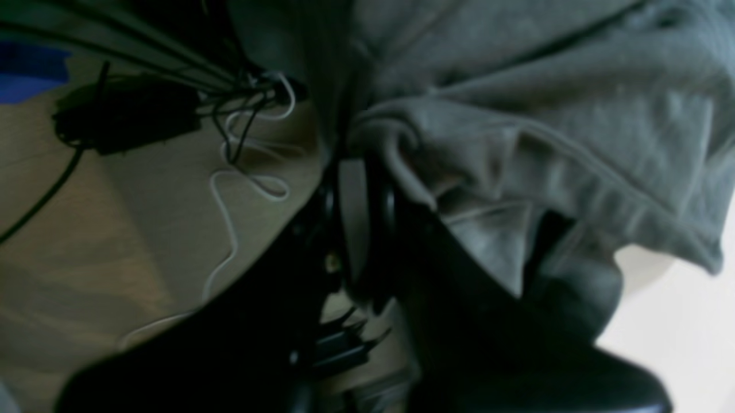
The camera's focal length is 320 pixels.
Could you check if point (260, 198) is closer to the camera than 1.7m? yes
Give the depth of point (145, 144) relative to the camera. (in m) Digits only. 0.680
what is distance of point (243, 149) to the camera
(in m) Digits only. 0.733
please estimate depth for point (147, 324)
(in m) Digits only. 0.824
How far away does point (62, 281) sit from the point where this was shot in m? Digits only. 0.749
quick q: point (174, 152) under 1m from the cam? yes
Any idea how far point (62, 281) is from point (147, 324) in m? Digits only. 0.216
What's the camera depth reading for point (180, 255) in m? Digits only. 0.793
